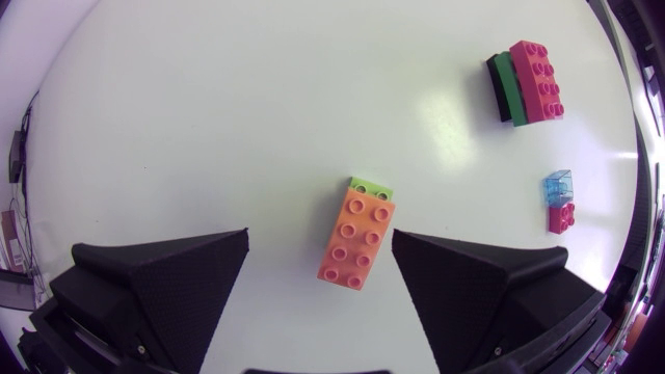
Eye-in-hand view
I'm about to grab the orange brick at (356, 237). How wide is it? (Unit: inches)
Approx. 1.2 in.
